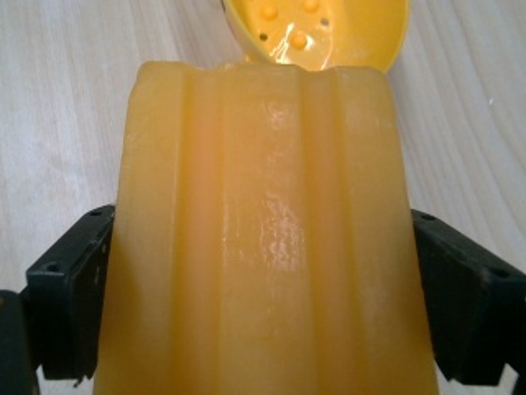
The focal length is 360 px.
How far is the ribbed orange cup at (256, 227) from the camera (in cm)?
7.9
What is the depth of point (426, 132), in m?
0.193
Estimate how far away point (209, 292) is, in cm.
7.4
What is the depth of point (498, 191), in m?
0.187
